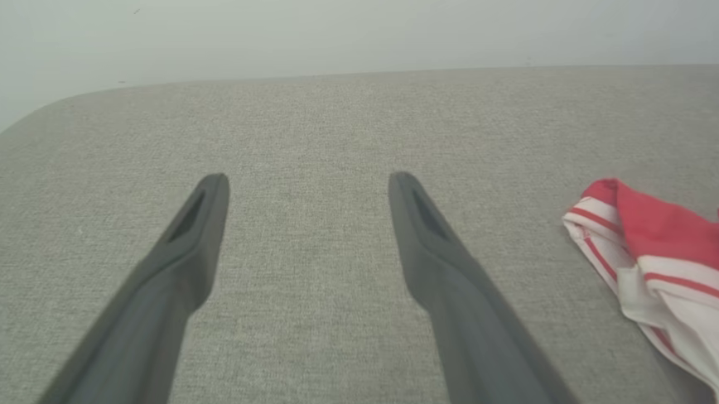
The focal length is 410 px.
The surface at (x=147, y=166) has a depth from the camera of 299 mm.
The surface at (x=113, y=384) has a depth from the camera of 57 mm.
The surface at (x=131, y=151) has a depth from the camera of 318 mm.
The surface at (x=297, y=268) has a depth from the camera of 227 mm.
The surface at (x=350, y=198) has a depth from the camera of 267 mm.
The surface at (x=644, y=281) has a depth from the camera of 193 mm.
